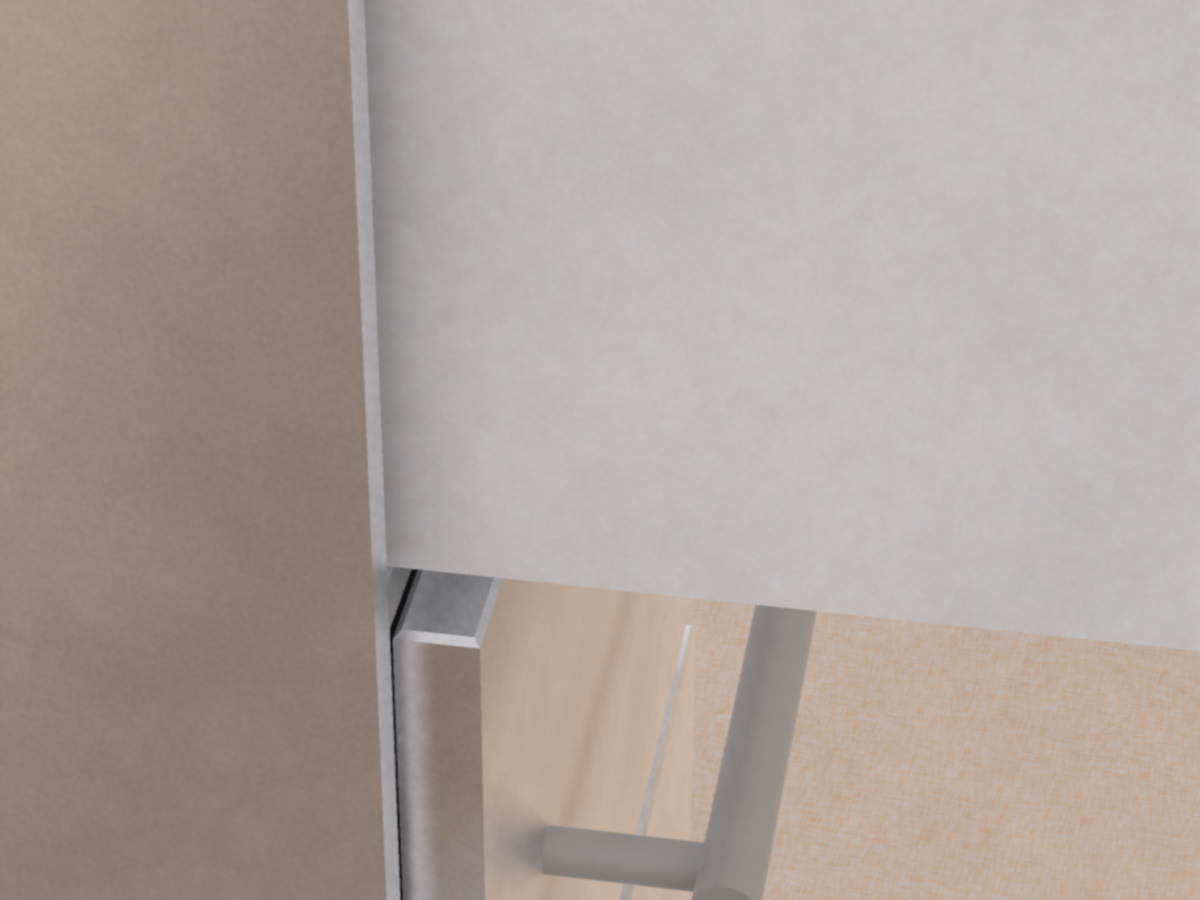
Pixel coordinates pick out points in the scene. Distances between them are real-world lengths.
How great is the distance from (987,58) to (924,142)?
0.044ft

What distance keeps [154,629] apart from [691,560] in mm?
72

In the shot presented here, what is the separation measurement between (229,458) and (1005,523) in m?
0.099

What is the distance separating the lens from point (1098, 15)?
37.8cm

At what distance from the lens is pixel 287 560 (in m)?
0.425

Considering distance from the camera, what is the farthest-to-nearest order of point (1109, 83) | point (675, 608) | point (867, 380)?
point (675, 608) > point (867, 380) > point (1109, 83)

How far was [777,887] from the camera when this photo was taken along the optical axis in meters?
2.172

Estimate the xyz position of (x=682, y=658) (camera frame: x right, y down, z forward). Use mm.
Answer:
(18, 45, 713)

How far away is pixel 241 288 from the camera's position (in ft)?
1.322

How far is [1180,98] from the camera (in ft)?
1.255

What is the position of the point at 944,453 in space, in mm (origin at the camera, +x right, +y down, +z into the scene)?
(44, 0, 415)

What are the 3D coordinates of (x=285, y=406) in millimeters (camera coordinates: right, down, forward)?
(-39, -5, 412)

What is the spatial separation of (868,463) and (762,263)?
32 millimetres

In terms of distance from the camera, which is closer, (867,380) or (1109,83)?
(1109,83)

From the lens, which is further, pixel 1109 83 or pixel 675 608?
pixel 675 608

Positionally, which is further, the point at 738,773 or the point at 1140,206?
the point at 738,773

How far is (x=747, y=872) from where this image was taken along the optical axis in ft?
1.689

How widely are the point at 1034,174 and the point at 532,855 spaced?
165 mm

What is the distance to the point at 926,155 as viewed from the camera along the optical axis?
39.2 cm

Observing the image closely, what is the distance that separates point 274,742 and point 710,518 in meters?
0.068

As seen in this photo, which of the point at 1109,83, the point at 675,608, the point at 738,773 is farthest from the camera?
the point at 675,608

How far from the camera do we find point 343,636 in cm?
43.1

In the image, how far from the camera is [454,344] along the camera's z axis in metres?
0.419
